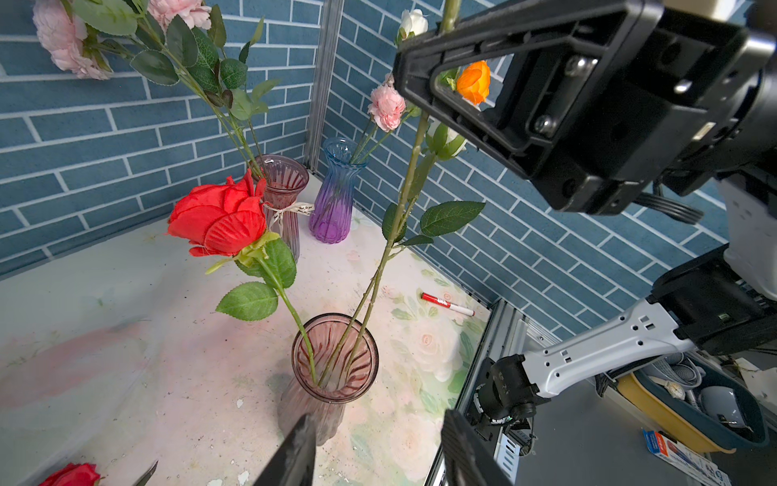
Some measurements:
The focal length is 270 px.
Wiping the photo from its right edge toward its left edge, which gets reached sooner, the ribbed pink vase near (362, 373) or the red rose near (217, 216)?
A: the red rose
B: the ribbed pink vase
B
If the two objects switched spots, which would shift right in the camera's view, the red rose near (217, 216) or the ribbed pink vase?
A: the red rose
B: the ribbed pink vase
A
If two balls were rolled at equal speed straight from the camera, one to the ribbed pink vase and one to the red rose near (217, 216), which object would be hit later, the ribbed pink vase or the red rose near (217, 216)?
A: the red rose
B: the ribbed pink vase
B
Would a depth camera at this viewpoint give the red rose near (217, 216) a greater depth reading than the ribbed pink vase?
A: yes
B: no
B
